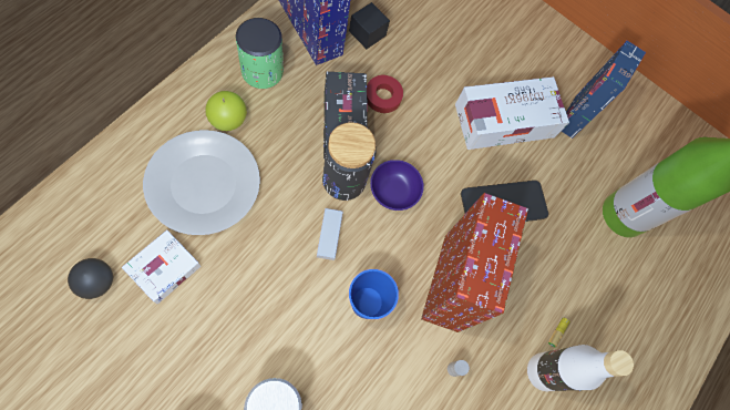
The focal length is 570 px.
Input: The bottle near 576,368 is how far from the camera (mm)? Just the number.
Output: 756
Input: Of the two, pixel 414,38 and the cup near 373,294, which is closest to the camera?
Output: cup near 373,294
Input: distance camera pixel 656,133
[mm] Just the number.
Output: 1078
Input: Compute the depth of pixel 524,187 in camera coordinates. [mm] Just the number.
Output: 998
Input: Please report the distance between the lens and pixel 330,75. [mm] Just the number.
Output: 949
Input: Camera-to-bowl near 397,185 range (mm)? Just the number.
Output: 976
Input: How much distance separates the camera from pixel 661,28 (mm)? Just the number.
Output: 1015
